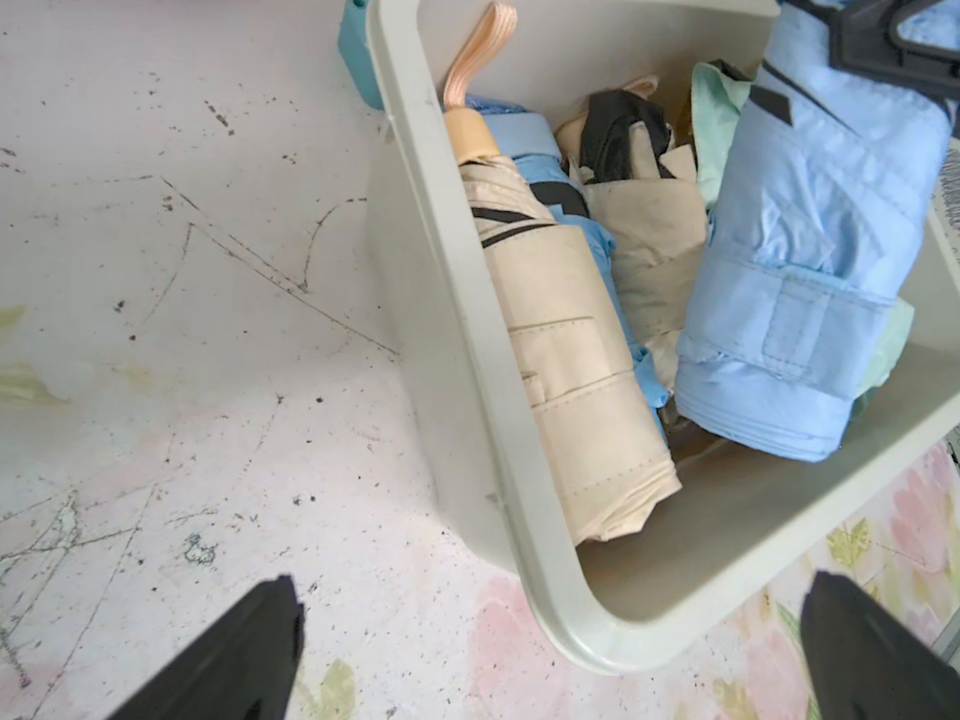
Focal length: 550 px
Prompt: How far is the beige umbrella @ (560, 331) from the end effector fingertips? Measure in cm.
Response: 9.9

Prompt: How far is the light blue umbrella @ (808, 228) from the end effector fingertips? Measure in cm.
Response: 13.2

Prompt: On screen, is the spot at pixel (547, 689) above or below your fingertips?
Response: below

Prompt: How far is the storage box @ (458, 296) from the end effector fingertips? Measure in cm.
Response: 7.9

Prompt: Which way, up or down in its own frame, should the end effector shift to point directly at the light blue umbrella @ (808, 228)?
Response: up

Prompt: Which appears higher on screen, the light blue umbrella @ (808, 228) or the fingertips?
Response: the light blue umbrella @ (808, 228)

